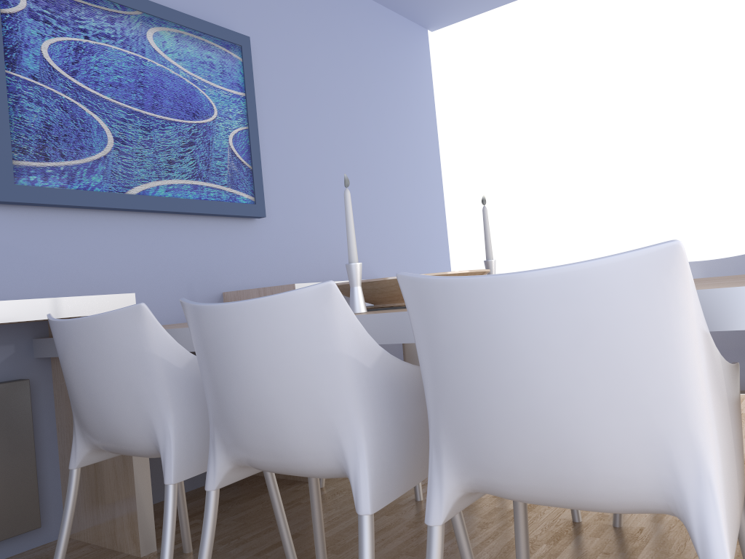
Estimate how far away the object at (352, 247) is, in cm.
159.6
